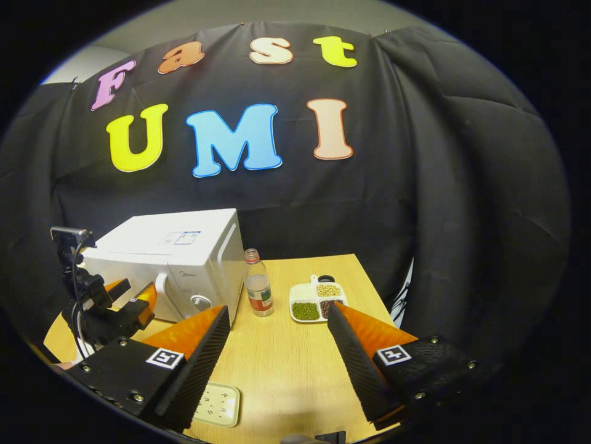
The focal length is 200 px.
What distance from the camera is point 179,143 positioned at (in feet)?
2.05

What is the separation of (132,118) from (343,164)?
94.9 centimetres

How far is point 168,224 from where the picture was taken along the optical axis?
48.3 cm

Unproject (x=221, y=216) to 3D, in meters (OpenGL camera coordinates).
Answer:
(-0.210, 0.018, -0.540)

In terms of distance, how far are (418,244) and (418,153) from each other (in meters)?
0.43

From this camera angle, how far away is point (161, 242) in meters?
0.38

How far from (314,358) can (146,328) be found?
1.475 feet

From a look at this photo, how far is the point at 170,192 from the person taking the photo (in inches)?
26.91

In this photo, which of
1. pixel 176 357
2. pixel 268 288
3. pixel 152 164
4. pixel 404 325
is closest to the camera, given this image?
pixel 176 357

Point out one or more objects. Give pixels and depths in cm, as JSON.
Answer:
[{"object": "labelled bottle", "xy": [258, 290], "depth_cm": 42.0}, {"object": "divided white dish", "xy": [317, 302], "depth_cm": 49.7}, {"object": "wooden desk", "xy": [281, 364], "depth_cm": 32.1}]

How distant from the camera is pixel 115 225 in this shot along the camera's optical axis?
647 millimetres

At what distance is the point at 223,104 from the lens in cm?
60.6

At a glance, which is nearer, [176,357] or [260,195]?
[176,357]

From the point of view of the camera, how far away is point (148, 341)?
0.212 ft

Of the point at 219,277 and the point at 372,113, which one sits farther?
the point at 372,113

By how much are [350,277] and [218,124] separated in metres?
0.79

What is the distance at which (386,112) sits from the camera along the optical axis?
685 mm

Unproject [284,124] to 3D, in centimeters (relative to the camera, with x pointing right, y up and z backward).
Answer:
(-3.5, 42.3, -67.6)
